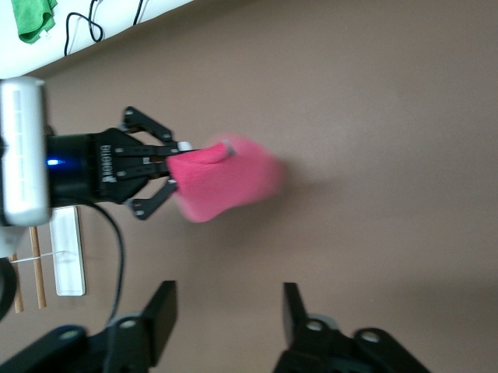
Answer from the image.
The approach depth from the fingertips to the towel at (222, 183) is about 21.0 centimeters.
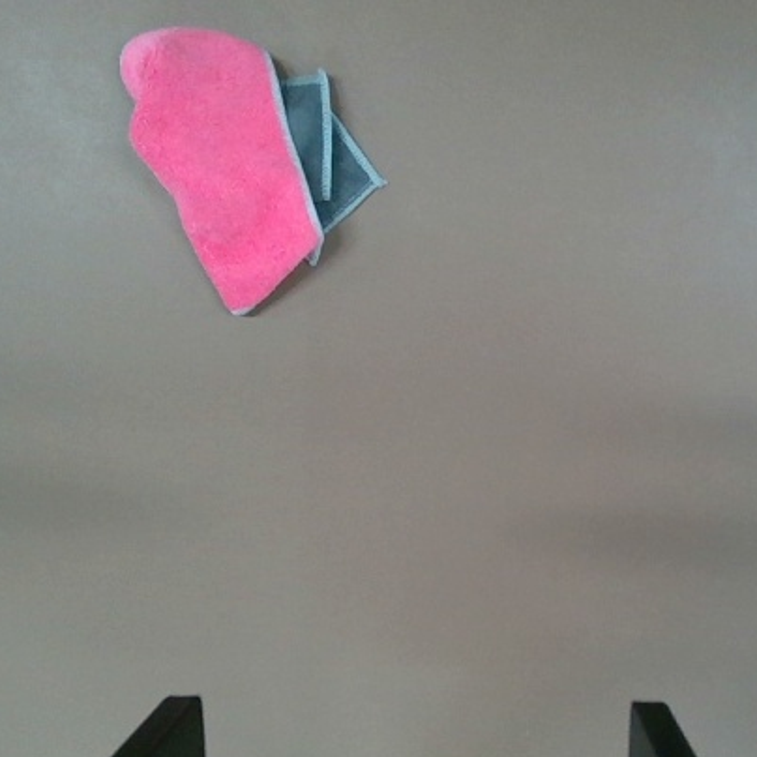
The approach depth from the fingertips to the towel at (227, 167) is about 35.9 centimeters.
